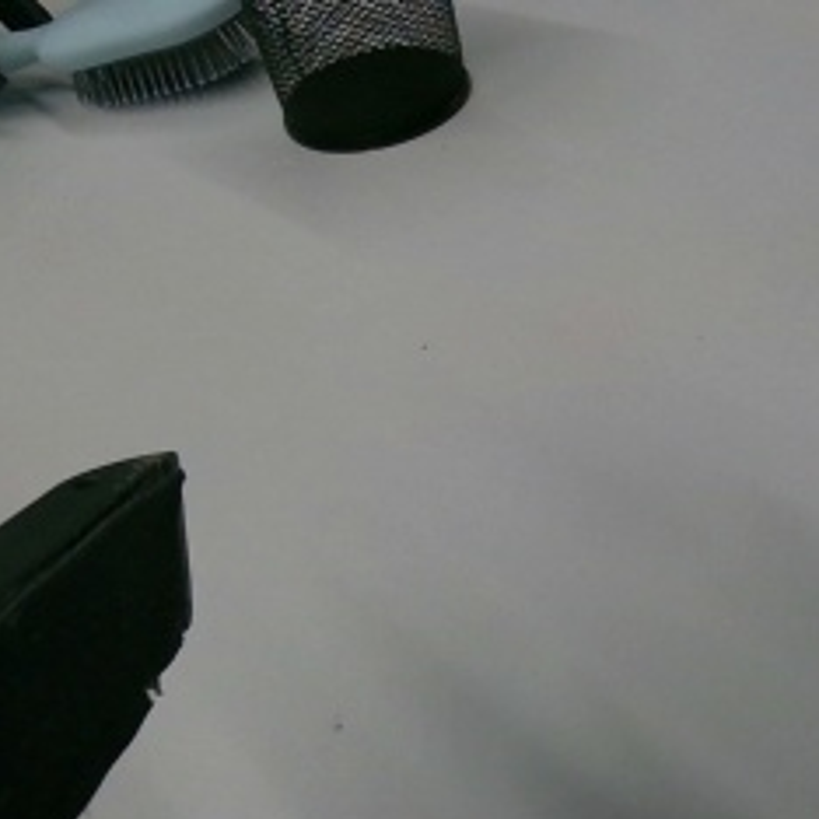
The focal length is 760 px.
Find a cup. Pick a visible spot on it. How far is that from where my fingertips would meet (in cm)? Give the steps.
Where the fingertips would meet: pixel (542, 464), depth: about 11.2 cm
Cup: pixel (355, 68), depth: about 28.8 cm
Forward = object depth - fingertip depth = 28.8 - 11.2 = 17.6 cm
Right of the fingertips: about -5.7 cm
Down from the fingertips: about -14.0 cm
Distance = sqrt(forward^2 + right^2 + down^2) = sqrt(17.6^2 + (-5.7)^2 + (-14.0)^2) = 23.2 cm
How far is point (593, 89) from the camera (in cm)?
31.0
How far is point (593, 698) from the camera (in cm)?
14.9
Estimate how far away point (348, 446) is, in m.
0.205
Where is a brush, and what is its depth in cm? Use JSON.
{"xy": [117, 50], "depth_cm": 35.5}
